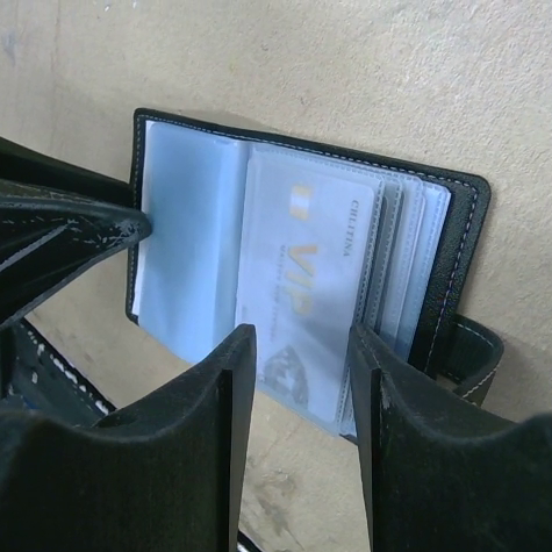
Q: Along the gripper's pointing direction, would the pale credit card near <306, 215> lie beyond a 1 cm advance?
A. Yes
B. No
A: A
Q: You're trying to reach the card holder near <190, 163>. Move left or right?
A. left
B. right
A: A
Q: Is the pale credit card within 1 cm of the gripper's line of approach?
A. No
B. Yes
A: A
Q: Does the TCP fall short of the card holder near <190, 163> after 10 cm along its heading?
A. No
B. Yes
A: A
